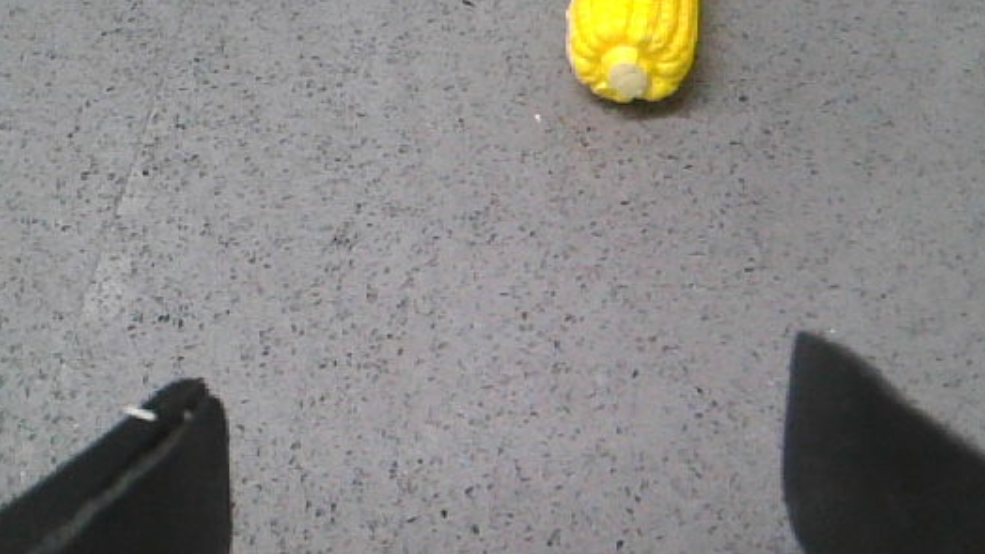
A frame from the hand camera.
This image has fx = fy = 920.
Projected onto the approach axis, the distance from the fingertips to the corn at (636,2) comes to 24.6 centimetres.
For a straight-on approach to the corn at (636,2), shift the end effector 4.8 centimetres to the right and 1.5 centimetres up.
